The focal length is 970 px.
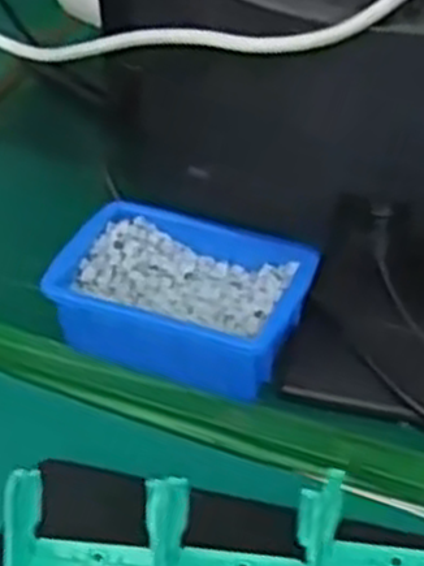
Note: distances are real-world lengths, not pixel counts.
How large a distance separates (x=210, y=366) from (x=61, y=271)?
0.110m

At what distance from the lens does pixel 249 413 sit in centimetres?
56.1

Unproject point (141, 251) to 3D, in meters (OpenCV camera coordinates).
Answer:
(-0.045, -0.019, 0.624)

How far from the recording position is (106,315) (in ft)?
1.952

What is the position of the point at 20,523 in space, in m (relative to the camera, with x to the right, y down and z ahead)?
(-0.097, 0.122, 0.480)

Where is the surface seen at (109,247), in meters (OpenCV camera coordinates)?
(-0.065, -0.022, 0.620)

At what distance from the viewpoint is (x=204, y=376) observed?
1.895 feet

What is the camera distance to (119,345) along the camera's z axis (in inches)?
23.61

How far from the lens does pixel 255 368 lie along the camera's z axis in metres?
0.564

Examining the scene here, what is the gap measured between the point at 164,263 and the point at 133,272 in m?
0.021

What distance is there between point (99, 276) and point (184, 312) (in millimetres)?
60

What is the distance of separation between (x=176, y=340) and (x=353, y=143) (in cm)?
15.0

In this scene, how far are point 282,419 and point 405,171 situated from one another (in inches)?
5.97

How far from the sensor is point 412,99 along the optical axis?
20.26 inches

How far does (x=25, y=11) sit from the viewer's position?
41.32 inches

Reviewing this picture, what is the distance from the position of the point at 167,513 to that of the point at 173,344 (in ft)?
0.471

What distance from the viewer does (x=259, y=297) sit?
59.0 centimetres

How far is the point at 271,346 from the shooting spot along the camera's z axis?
570 millimetres
